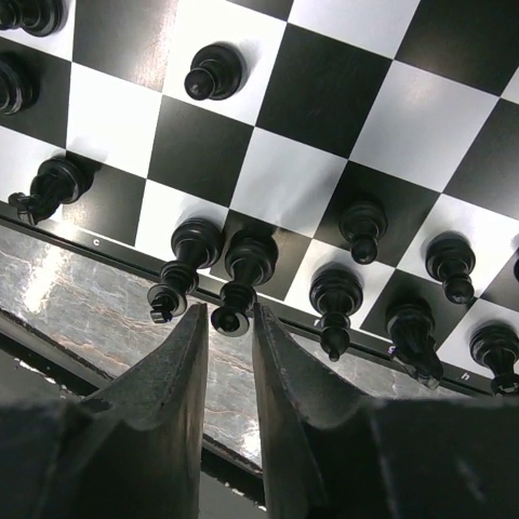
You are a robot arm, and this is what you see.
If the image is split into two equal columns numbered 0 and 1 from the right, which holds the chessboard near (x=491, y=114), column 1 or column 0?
column 0
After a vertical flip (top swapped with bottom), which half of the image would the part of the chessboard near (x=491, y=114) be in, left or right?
right
